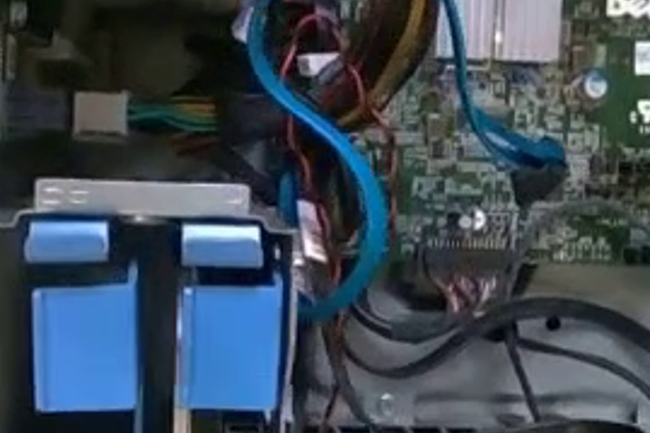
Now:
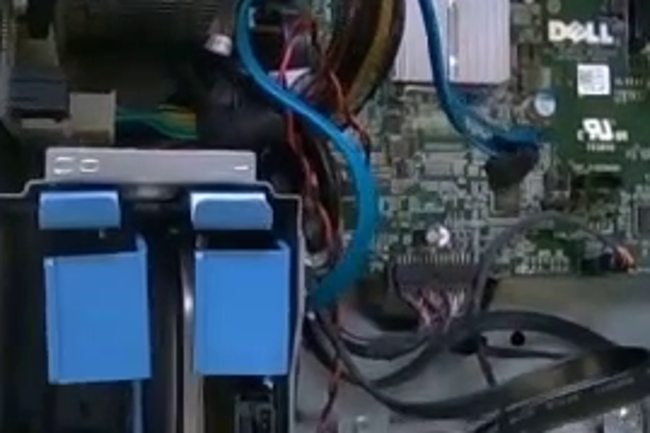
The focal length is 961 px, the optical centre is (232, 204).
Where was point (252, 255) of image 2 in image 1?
[244, 291]
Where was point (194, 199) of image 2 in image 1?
[185, 233]
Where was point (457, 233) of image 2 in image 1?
[494, 216]
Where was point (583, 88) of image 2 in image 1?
[640, 67]
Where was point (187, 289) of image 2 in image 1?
[179, 315]
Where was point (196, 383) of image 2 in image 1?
[184, 414]
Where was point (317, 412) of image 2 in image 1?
[341, 389]
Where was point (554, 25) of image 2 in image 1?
out of view
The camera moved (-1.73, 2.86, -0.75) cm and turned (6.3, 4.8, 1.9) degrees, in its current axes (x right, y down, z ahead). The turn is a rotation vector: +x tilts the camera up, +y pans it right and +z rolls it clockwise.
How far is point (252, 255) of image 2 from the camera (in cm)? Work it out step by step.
In image 1: (244, 291)
Lens distortion: small
With the camera's turn undone = (244, 291) rotated by (-6.3, -4.8, -1.9) degrees = (168, 400)
Disparity in y = 400 - 255 = 145 px
Pixels from centre = 400 - 204 = 196 px
Depth = (focal length * move down - pixels from centre * move ahead) / disparity = (961 * 2.86 - 196 * (-0.75)) / 145 = (2748.46 - (-147)) / 145 = 2895.46 / 145 = 20.0 cm
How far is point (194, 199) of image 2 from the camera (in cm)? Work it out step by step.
In image 1: (185, 233)
Lens distortion: small
With the camera's turn undone = (185, 233) rotated by (-6.3, -4.8, -1.9) degrees = (106, 343)
Disparity in y = 343 - 199 = 144 px
Pixels from centre = 343 - 204 = 139 px
Depth = (focal length * move down - pixels from centre * move ahead) / disparity = (961 * 2.86 - 139 * (-0.75)) / 144 = (2748.46 - (-104.25)) / 144 = 2852.71 / 144 = 19.8 cm
